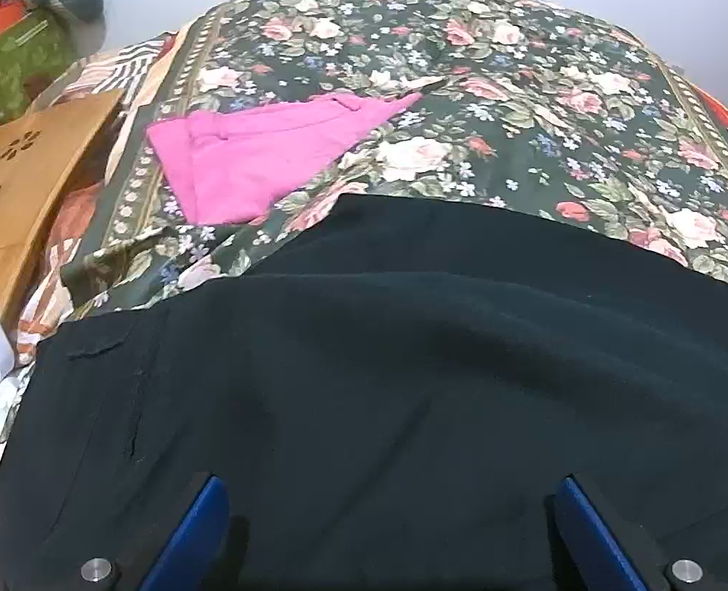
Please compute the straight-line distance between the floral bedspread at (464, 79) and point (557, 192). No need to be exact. 0.17 m
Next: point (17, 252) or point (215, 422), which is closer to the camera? point (215, 422)
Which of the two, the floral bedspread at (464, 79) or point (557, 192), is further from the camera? the floral bedspread at (464, 79)
